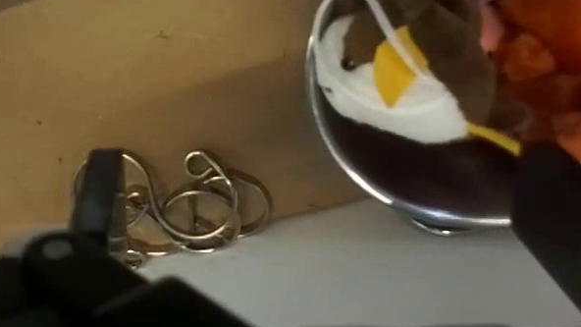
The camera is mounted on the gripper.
From where this photo was taken, how far away is the yellow beak near (396,74) (millimeters)? Format: JSON
Answer:
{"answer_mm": 186}
how far away is point (69,13) from the camera in this shot
Use millimeters. Format: JSON
Answer:
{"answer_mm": 250}
Who is nearer to the camera, point (66,207) or point (274,9)? Format: JSON
Answer:
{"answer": "point (274,9)"}
From this vantage point, how far off is point (92,109) (millimeters)? Format: JSON
Answer:
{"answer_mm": 272}
In terms of distance from the camera, by what margin does point (217,258) exceed point (94,6) (millimeters)? Format: JSON
Answer:
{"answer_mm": 55}
